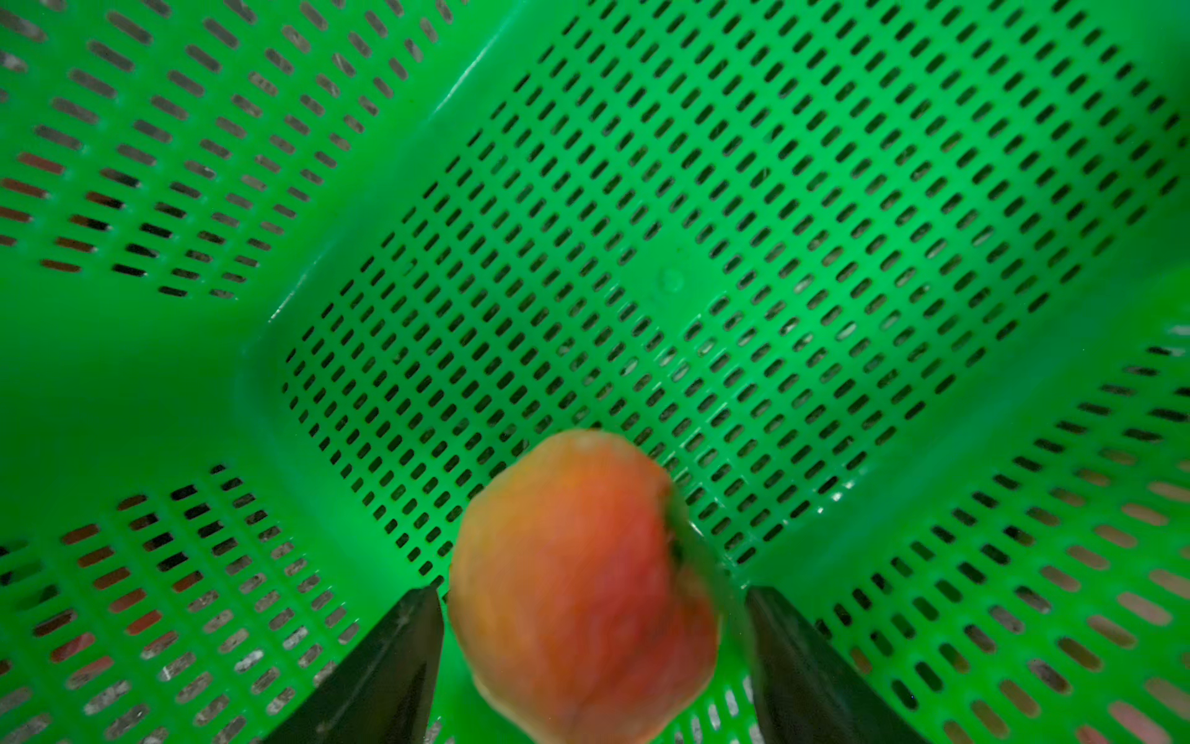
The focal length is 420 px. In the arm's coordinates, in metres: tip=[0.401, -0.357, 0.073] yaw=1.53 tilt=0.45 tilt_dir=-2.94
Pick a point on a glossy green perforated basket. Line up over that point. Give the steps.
Glossy green perforated basket: pixel (803, 241)
Spot straight below the gripper: (591, 605)
Gap right in the image: about 0.063 m
Gap up in the image: about 0.087 m
Image right, in the arm's axes = (cos(yaw), sin(yaw)) = (cos(1.53), sin(1.53)) = (0.041, 0.999)
Image up, in the arm's axes = (-sin(yaw), cos(yaw)) = (-0.999, 0.041)
Move = gap right * image right + gap up * image up = 0.063 * (0.041, 0.999) + 0.087 * (-0.999, 0.041) = (-0.084, 0.067) m
New position = tip + move = (0.401, -0.357) + (-0.084, 0.067) = (0.317, -0.290) m
Length of the move = sqrt((-0.084)^2 + 0.067^2) = 0.107 m
Lined up already (within 0.02 m)? 0.107 >= 0.02, so no
